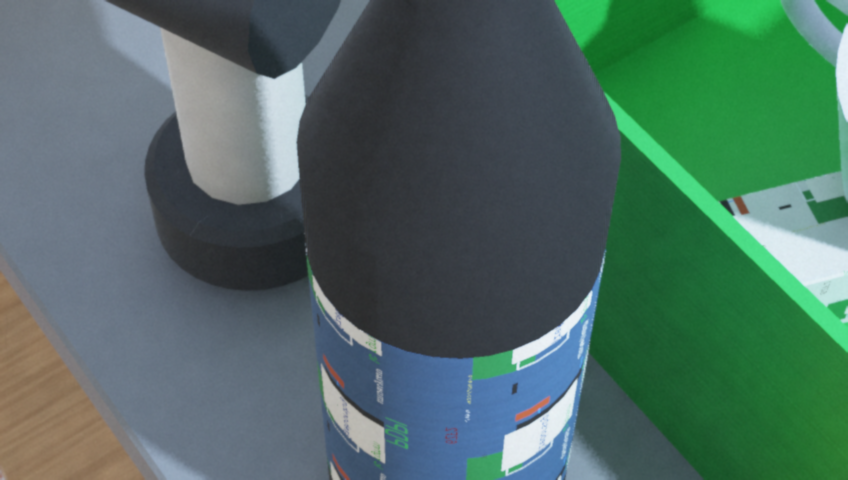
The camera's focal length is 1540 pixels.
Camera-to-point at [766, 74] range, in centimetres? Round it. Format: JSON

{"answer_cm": 62}

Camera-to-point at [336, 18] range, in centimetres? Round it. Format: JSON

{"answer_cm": 64}

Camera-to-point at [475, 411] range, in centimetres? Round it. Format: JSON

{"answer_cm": 39}

